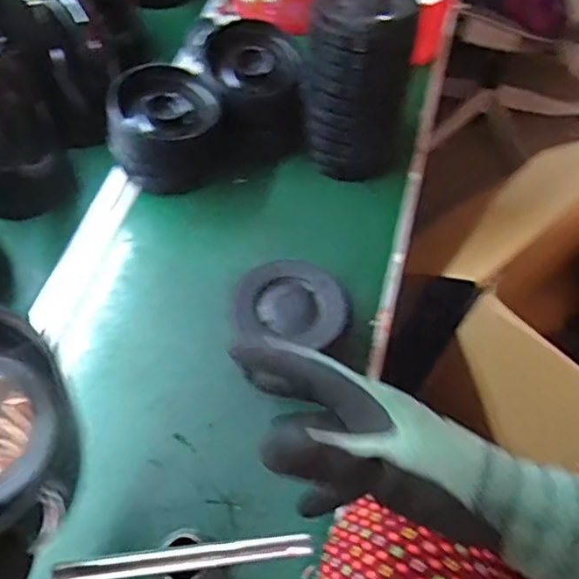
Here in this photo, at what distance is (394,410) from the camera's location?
327 mm

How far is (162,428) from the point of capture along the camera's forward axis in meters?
0.60

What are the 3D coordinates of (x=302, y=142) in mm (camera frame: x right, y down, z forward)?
(16, -190, 796)

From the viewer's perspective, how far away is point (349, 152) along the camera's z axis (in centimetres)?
75.9

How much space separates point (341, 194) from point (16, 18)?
0.43 metres

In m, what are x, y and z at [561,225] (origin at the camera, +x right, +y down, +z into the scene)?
(0.518, -0.123, 1.212)

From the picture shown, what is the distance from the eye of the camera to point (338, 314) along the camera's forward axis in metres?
0.61

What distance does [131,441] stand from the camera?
0.59 meters

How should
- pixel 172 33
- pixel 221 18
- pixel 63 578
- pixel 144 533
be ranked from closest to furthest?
pixel 63 578
pixel 144 533
pixel 221 18
pixel 172 33

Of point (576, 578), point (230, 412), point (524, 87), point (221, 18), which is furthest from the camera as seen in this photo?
point (524, 87)

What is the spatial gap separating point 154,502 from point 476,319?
42.4cm

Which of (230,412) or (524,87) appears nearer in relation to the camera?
(230,412)

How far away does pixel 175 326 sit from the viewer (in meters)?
0.67

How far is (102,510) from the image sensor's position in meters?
0.55

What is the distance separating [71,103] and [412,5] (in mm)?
422

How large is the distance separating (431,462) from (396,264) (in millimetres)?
441

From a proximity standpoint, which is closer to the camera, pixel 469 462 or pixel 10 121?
pixel 469 462

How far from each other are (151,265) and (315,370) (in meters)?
0.41

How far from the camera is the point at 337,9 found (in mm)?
659

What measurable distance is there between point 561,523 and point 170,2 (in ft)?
3.42

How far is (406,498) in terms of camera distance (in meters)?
0.30

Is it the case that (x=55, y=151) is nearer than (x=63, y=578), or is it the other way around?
(x=63, y=578)

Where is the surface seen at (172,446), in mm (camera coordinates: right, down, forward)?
(-113, 152, 595)
